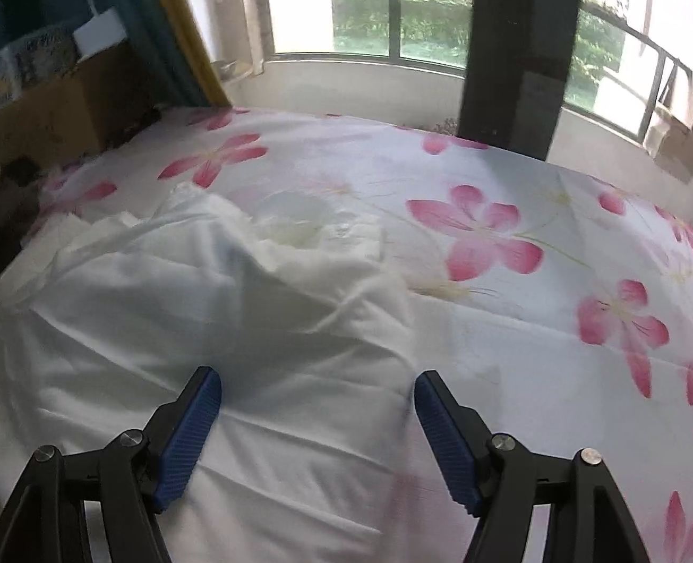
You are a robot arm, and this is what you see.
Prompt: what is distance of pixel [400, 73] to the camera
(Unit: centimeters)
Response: Roughly 136.1cm.

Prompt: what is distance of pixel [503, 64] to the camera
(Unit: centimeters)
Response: Roughly 26.4cm.

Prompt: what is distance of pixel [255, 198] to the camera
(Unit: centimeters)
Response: Roughly 23.2cm.

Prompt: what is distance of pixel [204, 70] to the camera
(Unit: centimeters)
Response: Roughly 31.0cm.

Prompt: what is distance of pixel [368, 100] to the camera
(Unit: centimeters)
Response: Roughly 149.8cm.

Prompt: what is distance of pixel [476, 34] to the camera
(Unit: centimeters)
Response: Roughly 25.0cm.

